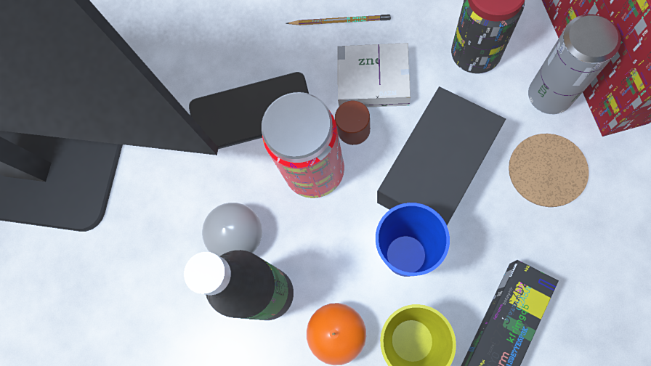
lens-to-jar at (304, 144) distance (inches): 19
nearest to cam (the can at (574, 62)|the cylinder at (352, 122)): can
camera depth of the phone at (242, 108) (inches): 26
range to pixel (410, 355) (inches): 22
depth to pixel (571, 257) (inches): 23
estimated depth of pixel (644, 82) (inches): 20
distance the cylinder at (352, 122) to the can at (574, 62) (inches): 9
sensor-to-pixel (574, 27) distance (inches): 20
